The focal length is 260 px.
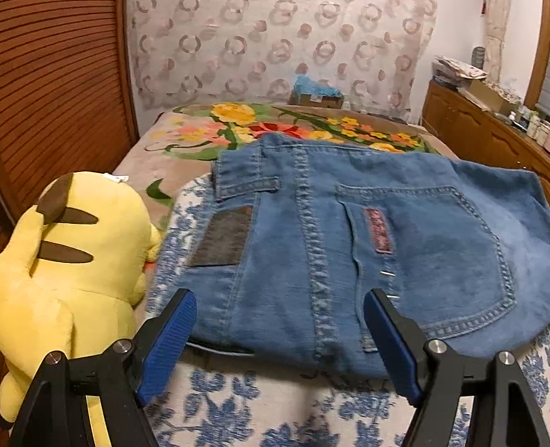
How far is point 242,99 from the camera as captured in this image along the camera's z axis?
5.773ft

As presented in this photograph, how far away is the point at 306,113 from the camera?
1.164 meters

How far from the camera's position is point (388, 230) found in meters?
0.202

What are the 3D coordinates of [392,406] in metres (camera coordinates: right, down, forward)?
(0.070, 0.109, 0.120)

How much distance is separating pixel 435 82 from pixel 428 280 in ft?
7.256

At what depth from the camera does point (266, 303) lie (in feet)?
0.477

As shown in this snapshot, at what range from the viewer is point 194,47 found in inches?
57.34

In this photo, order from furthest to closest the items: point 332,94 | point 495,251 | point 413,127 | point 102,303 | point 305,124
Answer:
point 332,94, point 413,127, point 305,124, point 102,303, point 495,251

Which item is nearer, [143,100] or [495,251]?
[495,251]

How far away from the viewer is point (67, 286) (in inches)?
10.12

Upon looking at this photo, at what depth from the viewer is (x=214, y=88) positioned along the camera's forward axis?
5.520 ft

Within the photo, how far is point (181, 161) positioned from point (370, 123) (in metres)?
0.949

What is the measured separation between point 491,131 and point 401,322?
71.24 inches

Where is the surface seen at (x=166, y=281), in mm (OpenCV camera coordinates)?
(-78, 41, 176)

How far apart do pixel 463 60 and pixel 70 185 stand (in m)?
2.605

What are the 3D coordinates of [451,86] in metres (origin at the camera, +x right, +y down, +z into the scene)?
(1.333, -1.044, 1.492)

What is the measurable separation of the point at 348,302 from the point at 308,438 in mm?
86

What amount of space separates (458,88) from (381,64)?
611 millimetres

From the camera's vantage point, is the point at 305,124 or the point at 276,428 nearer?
the point at 276,428

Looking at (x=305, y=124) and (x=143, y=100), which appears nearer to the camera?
(x=305, y=124)

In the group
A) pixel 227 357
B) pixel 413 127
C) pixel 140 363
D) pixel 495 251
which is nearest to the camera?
pixel 140 363

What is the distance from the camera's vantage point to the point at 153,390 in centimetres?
6.4

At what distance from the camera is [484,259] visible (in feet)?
0.566
